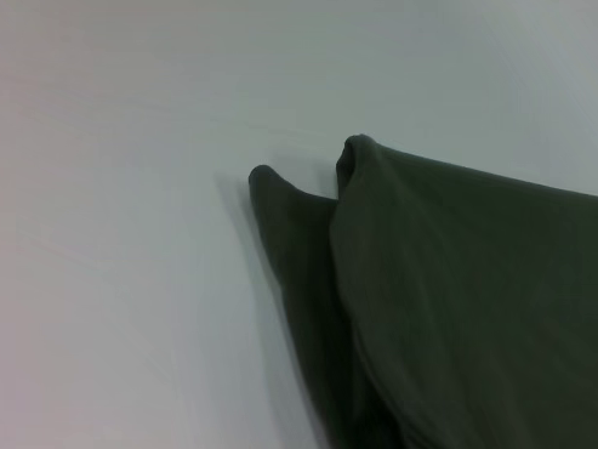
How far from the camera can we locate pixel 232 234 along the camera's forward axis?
0.302 meters

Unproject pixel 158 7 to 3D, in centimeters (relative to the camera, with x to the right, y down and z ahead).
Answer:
(-8.2, -12.7, 44.0)

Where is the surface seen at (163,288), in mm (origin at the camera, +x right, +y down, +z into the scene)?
(-48, 23, 264)

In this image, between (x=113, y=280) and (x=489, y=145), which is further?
(x=489, y=145)

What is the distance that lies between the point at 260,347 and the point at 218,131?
0.445 ft

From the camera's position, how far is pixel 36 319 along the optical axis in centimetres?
23.4

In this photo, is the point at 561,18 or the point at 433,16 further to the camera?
the point at 561,18

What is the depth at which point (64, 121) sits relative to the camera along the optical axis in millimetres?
320

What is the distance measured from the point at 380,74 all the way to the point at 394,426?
0.968 ft

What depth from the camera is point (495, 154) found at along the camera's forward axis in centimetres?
45.7

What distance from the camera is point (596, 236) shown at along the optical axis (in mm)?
415

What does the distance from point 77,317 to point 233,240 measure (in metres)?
0.077

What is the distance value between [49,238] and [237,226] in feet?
0.249

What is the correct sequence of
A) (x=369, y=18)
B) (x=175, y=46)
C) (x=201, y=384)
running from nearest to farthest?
(x=201, y=384) → (x=175, y=46) → (x=369, y=18)

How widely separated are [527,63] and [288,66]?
0.878 ft

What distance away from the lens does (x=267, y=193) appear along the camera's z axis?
32.0 cm

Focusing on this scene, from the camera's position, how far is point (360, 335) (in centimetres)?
26.0

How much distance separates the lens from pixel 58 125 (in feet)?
1.041

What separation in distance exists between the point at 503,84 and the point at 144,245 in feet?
1.217

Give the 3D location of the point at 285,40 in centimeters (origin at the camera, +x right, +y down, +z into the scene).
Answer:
(-0.8, -11.7, 47.3)

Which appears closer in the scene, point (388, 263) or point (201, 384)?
point (201, 384)

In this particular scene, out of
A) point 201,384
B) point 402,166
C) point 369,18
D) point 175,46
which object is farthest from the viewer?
point 369,18

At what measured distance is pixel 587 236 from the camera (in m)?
0.410
